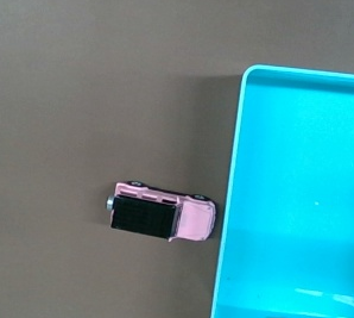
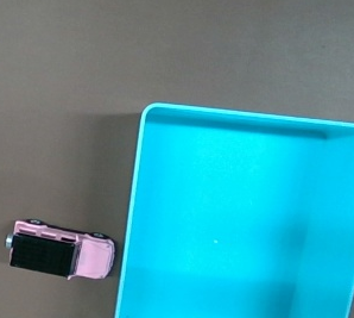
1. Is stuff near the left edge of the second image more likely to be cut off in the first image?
No
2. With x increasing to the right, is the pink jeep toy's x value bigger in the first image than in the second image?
Yes
